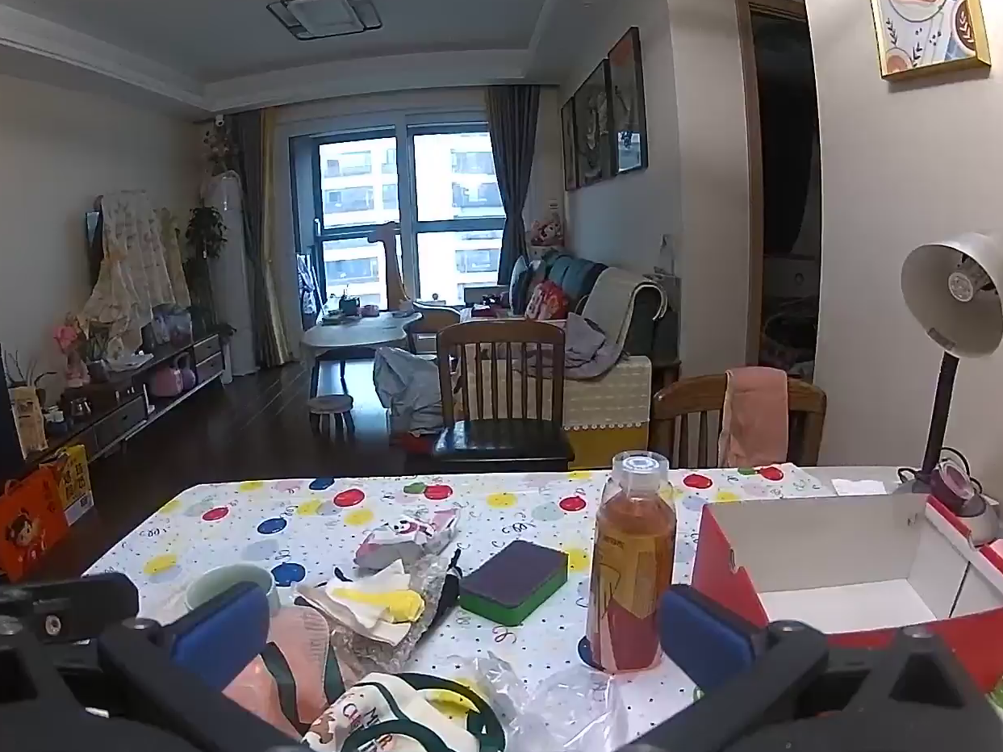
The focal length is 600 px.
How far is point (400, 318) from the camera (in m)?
4.079
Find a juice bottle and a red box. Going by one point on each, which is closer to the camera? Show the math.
Juice bottle: at (633, 519), depth: about 42.3 cm
Red box: at (853, 566), depth: about 52.3 cm
Compare the depths: 42.3 < 52.3
Closer: juice bottle
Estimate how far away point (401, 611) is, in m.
0.498
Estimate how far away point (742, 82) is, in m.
1.792
